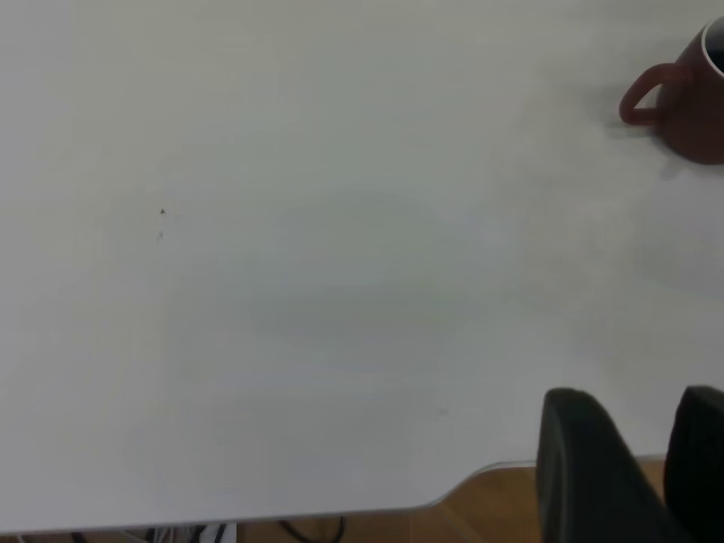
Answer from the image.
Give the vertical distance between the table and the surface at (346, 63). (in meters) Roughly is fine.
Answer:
0.00m
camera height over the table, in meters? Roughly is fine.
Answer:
0.48m
